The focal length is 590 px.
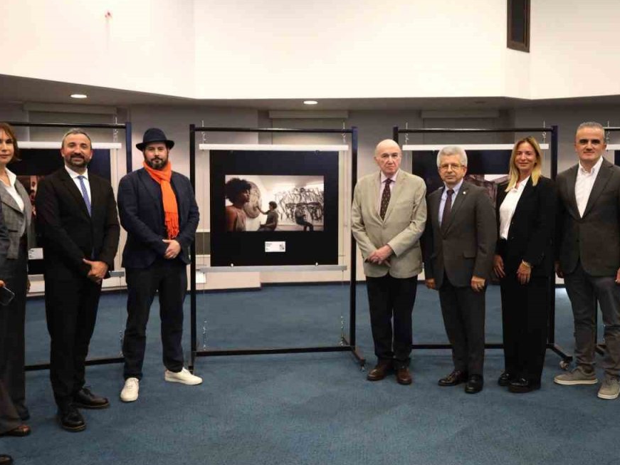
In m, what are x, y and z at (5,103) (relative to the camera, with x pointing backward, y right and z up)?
(-8.24, -4.22, 1.79)

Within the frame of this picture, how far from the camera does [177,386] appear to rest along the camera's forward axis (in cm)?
439

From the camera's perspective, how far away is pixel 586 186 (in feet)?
13.1

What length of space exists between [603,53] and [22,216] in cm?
717

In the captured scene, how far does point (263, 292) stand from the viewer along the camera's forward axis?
854 cm

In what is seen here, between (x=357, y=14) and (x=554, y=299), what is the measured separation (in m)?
4.27

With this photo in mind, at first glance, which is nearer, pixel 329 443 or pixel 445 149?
pixel 329 443

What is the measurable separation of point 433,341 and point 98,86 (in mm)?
4645

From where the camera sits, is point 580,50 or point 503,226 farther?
point 580,50

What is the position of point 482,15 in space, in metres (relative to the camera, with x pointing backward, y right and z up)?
(-7.31, 2.16, 2.71)

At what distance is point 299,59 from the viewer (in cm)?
742

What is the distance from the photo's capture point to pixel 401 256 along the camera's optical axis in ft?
14.1

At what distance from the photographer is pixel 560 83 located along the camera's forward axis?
25.4 feet

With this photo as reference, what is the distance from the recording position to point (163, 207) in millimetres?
4130

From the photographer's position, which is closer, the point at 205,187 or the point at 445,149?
the point at 445,149

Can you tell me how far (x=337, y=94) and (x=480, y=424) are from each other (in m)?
4.93

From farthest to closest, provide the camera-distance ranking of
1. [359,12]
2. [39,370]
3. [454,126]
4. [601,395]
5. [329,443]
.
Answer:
[454,126], [359,12], [39,370], [601,395], [329,443]

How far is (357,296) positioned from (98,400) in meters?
4.66

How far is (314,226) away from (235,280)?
148 inches

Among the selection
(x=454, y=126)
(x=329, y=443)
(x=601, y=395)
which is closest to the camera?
(x=329, y=443)

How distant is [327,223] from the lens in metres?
5.13

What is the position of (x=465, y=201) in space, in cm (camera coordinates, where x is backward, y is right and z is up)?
(-405, 107, 21)

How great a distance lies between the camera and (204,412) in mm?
3846
